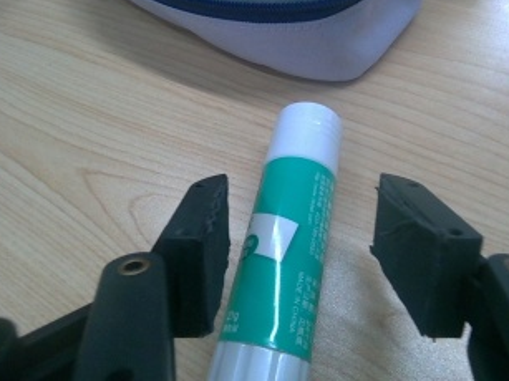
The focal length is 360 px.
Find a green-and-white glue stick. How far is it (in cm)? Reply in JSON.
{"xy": [264, 345], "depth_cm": 7.4}
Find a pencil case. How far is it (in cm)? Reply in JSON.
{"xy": [315, 30], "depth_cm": 14.2}
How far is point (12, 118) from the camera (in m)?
0.18
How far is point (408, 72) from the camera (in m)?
0.17
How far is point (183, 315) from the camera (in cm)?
7.3
